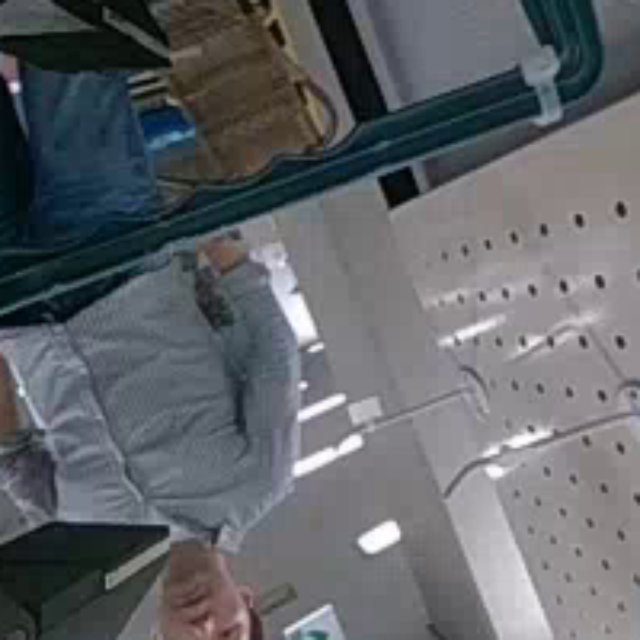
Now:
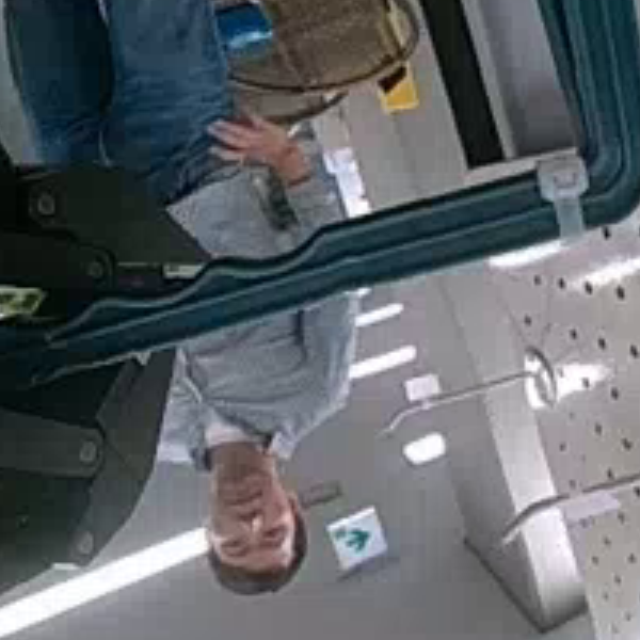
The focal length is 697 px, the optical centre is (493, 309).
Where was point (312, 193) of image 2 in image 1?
[244, 279]
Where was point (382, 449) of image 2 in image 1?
[334, 542]
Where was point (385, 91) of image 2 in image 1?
hidden
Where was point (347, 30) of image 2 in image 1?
[267, 124]
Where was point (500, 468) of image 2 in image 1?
[458, 545]
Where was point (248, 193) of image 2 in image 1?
[178, 284]
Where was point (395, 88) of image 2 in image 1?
hidden
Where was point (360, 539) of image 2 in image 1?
out of view
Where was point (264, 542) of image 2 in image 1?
out of view
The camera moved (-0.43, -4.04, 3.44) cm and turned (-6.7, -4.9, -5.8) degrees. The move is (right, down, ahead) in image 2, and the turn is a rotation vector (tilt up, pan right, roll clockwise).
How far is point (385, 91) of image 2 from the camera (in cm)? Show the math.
Same point in image 1: hidden, so can't triangulate
Depth by eye ~ 216.8 cm
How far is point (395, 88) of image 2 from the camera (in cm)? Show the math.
Same point in image 1: hidden, so can't triangulate
Depth by eye ~ 217.2 cm
